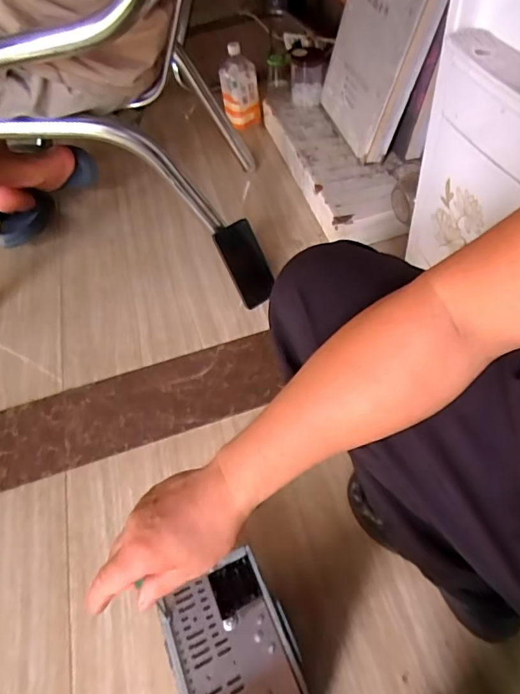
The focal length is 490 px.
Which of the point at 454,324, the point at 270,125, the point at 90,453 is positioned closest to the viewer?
the point at 454,324

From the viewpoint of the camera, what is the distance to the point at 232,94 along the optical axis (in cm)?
129.0

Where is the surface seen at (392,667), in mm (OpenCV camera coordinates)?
(165, 387, 639)

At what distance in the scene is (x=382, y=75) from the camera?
3.224 ft

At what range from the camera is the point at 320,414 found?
38.6 centimetres

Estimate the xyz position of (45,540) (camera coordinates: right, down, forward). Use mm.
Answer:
(-309, 277, 783)

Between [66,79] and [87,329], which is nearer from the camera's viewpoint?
[66,79]

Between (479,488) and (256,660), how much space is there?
266mm

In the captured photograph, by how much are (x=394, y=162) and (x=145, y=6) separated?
0.67 metres

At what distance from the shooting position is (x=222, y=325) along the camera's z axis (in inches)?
38.07

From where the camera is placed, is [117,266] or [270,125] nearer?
[117,266]

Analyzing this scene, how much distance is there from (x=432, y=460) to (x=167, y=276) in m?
0.74

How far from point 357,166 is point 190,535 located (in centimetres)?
93.9

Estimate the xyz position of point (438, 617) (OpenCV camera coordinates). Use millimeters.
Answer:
(230, 343, 659)

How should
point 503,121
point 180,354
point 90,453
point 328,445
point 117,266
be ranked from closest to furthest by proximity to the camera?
point 328,445 → point 503,121 → point 90,453 → point 180,354 → point 117,266

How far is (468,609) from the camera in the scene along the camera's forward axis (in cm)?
59.8

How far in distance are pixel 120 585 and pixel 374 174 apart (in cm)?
96.9

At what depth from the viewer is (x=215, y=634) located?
1.680 feet

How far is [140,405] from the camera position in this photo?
0.90 meters

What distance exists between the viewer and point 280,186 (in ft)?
3.98

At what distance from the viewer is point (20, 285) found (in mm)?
1098

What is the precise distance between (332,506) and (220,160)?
1001 millimetres

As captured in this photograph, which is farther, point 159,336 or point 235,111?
point 235,111
